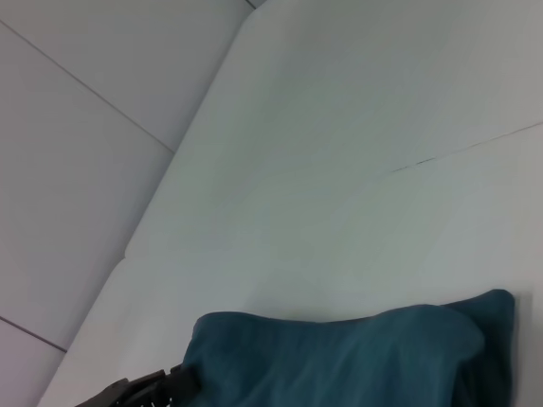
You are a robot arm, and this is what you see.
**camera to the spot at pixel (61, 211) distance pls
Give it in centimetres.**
Maybe 94.6 cm.

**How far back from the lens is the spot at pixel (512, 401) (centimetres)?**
Roughly 29.5 cm from the viewpoint.

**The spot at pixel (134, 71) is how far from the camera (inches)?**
41.7 in, roughly.

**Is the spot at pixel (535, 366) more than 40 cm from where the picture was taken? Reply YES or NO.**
NO

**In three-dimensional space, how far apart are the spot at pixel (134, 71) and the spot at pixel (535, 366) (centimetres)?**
My estimate is 91.6 cm.

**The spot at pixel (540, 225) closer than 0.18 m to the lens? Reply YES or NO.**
NO

